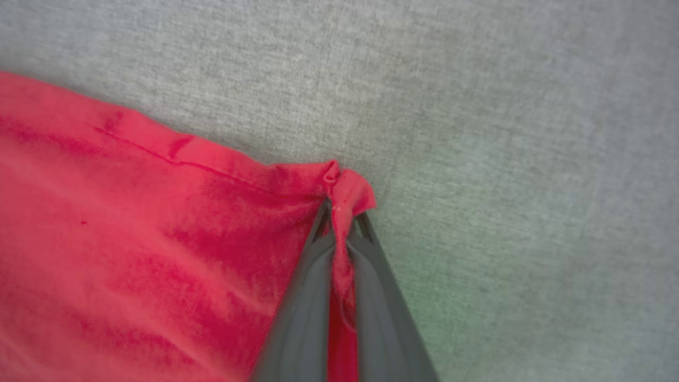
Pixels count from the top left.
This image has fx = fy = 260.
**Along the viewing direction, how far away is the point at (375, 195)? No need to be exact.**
about 10cm

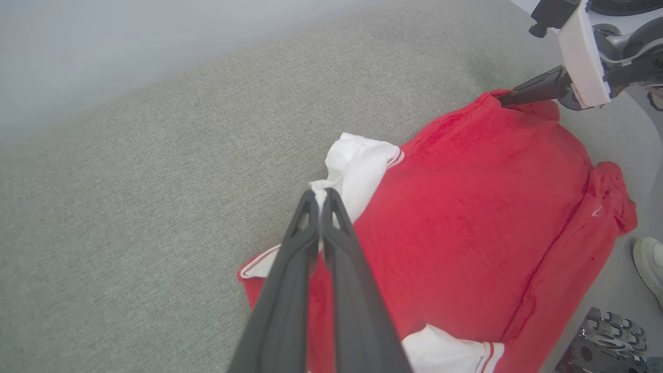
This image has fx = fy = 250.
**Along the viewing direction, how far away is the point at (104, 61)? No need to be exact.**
about 40cm

